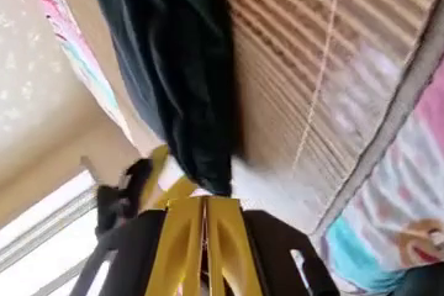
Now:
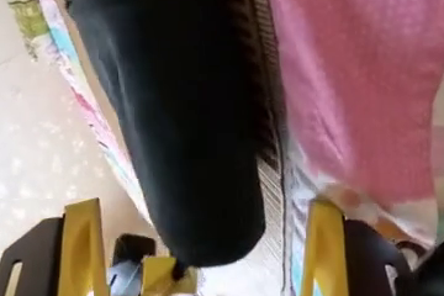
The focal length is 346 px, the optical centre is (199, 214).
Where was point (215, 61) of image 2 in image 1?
moved
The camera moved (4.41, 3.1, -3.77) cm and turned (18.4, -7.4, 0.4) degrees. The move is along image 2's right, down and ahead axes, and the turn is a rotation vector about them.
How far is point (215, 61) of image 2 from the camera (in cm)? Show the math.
Match in image 1: it moved, so can't triangulate
Depth: about 11.5 cm
